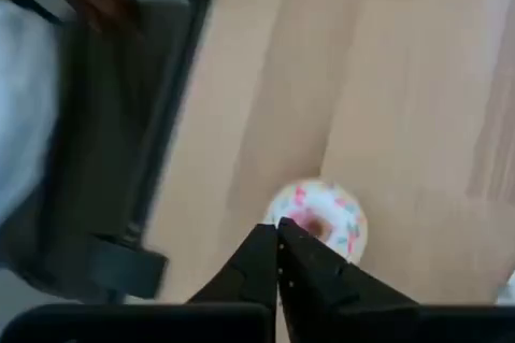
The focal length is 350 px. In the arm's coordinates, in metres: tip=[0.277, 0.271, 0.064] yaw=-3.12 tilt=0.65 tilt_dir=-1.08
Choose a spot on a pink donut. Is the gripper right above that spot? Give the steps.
Pink donut: at (327, 216)
Going straight down, the gripper lands at: (304, 238)
Offset right in the image: about 0.012 m
Offset up in the image: about 0.008 m
Image right, in the arm's axes = (cos(yaw), sin(yaw)) = (cos(-3.12), sin(-3.12)) = (-1.000, -0.022)
Image up, in the arm's axes = (-sin(yaw), cos(yaw)) = (0.022, -1.000)
Move = offset right * image right + offset up * image up = 0.012 * (-1.000, -0.022) + 0.008 * (0.022, -1.000) = (-0.012, -0.008) m
New position = tip + move = (0.277, 0.271) + (-0.012, -0.008) = (0.265, 0.263) m
Distance to move = sqrt((-0.012)^2 + (-0.008)^2) = 0.014 m
Lined up (within 0.02 m)? 0.014 < 0.02, so yes
